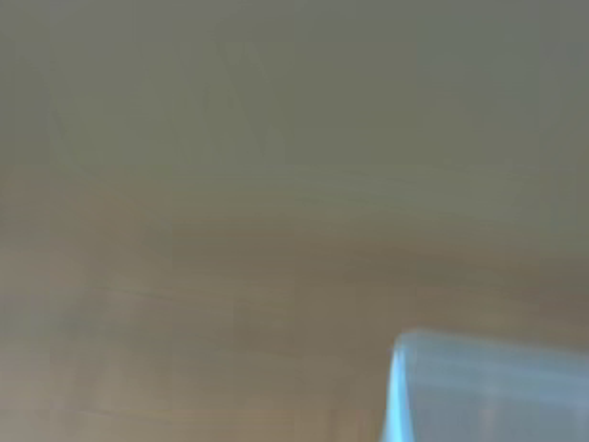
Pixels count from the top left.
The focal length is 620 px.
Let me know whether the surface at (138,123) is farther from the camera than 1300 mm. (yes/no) No
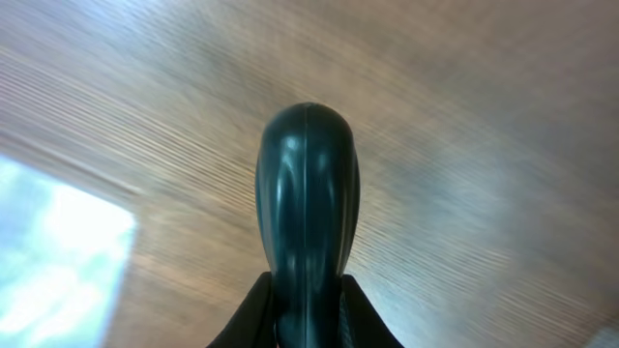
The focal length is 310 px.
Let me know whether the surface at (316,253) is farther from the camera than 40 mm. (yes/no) Yes
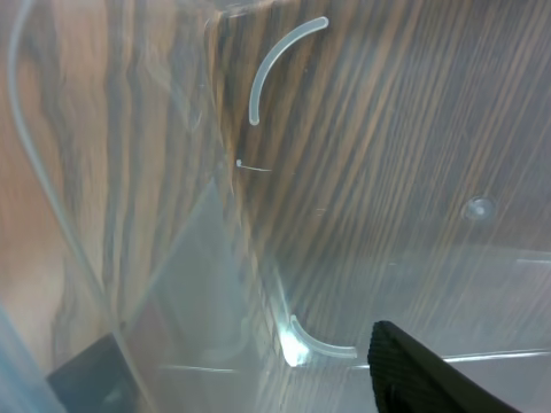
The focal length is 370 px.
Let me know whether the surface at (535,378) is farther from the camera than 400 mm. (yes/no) No
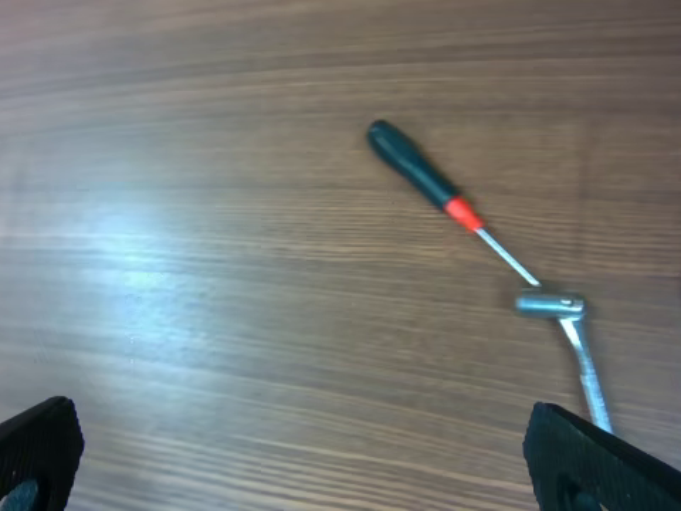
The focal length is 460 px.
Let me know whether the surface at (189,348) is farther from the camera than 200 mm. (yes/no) Yes
